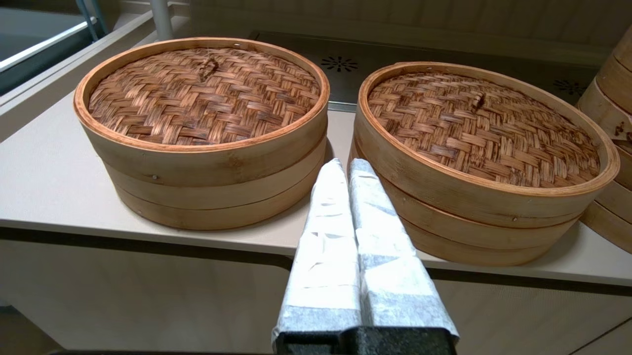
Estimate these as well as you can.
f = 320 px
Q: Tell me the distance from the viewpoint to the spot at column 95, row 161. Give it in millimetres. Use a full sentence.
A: The distance from the camera to the spot at column 95, row 161 is 362 millimetres.
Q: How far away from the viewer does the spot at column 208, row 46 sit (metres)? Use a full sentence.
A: From the viewpoint of this photo, the spot at column 208, row 46 is 0.41 metres away.
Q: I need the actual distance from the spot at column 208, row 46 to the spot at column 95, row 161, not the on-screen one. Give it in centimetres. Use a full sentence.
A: The vector from the spot at column 208, row 46 to the spot at column 95, row 161 has a length of 20 centimetres.
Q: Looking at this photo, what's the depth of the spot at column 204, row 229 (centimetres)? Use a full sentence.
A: Relative to the camera, the spot at column 204, row 229 sits at a depth of 31 centimetres.
